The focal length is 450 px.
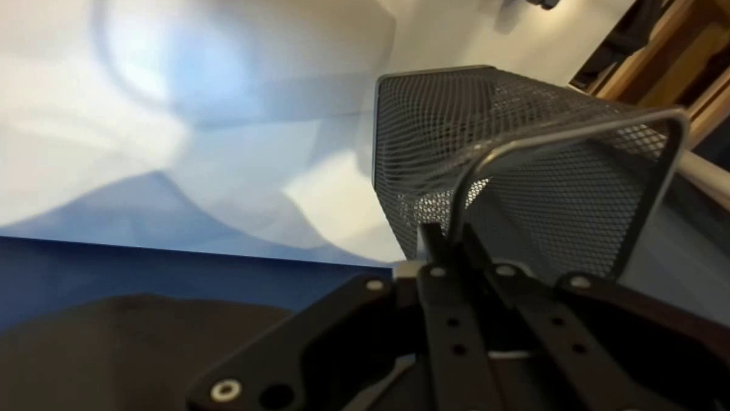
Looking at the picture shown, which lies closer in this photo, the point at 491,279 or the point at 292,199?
the point at 491,279

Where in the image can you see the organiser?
(434, 128)

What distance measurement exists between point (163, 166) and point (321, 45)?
5.37 inches

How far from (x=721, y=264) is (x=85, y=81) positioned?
4.463 ft

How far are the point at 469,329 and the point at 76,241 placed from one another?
34.0 cm

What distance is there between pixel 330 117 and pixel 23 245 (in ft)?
0.789

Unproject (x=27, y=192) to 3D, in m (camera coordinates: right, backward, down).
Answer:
(-0.219, -0.292, -0.009)

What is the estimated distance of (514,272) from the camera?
127 mm

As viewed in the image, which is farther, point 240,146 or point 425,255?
point 240,146

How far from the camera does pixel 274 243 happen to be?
0.397 metres

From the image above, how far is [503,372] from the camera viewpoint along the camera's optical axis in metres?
0.090

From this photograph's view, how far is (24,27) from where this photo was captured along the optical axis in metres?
0.226

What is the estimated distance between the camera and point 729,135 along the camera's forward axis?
1.663 m

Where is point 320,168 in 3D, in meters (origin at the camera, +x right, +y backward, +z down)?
(-0.034, -0.349, -0.029)

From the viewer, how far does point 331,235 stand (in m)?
0.409

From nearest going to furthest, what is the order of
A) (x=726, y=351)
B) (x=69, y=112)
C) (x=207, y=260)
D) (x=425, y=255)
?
(x=726, y=351) → (x=425, y=255) → (x=69, y=112) → (x=207, y=260)

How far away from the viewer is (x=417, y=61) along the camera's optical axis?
0.309 m

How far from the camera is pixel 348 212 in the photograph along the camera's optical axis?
39.5cm
